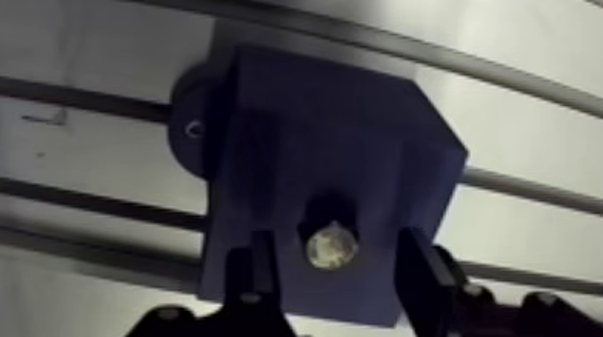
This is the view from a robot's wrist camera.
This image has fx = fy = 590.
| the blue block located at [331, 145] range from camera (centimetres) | 17.5 |
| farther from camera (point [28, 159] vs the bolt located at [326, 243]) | point [28, 159] |
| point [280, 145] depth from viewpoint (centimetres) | 17.4 |
